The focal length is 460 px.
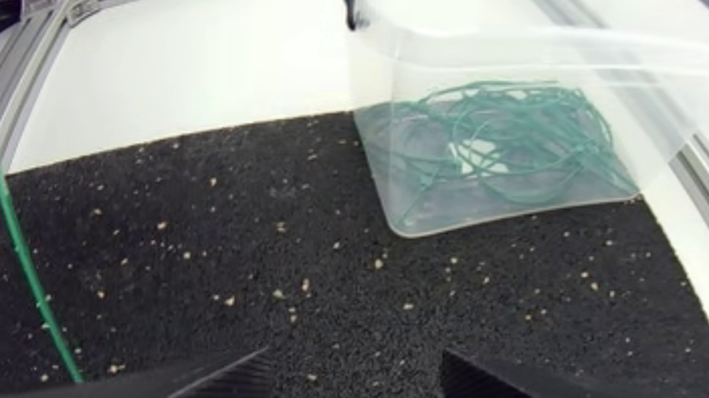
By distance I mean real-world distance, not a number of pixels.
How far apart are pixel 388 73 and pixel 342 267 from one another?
14.3 cm

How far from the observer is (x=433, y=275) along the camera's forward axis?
0.30 metres

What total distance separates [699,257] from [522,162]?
0.22m

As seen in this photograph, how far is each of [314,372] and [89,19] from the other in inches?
23.79

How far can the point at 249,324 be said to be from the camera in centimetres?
27.4

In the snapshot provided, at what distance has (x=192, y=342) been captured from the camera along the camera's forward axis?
26.5 centimetres

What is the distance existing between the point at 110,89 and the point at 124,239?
222 mm

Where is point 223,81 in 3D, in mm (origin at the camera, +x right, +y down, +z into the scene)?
(-133, -120, 444)

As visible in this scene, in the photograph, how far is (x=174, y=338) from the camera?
0.872 feet

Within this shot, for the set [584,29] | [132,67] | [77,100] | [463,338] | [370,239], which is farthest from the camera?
[132,67]

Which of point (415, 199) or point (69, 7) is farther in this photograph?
point (69, 7)

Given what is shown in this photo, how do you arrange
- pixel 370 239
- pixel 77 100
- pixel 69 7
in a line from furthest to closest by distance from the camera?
pixel 69 7, pixel 77 100, pixel 370 239

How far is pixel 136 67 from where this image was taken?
1.533 ft

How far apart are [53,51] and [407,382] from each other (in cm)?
58.4

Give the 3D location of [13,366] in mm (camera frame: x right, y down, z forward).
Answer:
(-243, 112, 243)

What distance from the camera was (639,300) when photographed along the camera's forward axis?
286 mm

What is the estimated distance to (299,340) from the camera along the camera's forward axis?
26.9cm

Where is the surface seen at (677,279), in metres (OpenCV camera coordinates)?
(0.258, 0.059, 0.297)

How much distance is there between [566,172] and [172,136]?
328 millimetres

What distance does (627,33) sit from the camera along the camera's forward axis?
17.8 centimetres

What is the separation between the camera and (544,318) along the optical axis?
279 mm

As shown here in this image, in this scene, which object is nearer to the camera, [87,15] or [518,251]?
[518,251]

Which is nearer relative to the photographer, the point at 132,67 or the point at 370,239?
the point at 370,239
